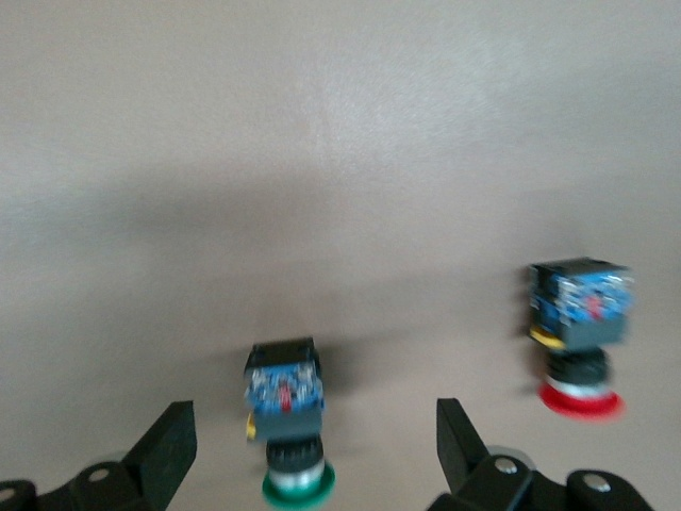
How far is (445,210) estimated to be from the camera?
0.21 m

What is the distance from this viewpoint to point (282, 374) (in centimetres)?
19.4

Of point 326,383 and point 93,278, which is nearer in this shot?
point 93,278

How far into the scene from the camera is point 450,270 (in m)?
0.22

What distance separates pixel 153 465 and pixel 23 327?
137mm

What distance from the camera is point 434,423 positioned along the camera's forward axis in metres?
0.24

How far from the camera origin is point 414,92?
0.635 feet

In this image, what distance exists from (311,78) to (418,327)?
13.6 cm

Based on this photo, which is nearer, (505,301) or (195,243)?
(195,243)

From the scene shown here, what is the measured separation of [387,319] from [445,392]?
57 mm

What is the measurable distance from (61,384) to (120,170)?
0.12 meters

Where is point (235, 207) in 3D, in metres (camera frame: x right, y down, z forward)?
(-0.052, -0.024, 0.199)

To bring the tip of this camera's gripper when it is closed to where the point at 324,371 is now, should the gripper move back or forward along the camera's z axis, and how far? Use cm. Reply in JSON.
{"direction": "forward", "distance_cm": 6.0}

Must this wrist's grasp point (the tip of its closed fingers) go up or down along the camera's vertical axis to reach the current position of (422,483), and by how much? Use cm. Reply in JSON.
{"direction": "down", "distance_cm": 7.7}

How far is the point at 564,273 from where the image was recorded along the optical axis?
0.20 m

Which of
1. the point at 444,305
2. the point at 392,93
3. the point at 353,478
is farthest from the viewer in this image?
the point at 353,478

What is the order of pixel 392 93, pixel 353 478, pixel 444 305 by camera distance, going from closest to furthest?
pixel 392 93, pixel 444 305, pixel 353 478

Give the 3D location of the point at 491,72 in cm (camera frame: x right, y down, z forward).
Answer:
(7.0, -8.8, 19.4)

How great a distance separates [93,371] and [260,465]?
10.4 cm

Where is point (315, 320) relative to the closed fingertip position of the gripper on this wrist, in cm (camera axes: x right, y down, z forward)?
(-0.4, -2.6, 5.3)

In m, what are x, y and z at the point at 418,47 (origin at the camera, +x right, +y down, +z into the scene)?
(0.035, -0.097, 0.189)

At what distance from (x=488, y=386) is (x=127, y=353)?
0.649 feet

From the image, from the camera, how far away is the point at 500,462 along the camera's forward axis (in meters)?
0.10

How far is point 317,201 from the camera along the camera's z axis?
202 mm

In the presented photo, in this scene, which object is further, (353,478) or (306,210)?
(353,478)

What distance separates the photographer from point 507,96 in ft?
0.65

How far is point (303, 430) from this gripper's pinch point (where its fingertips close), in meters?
0.04
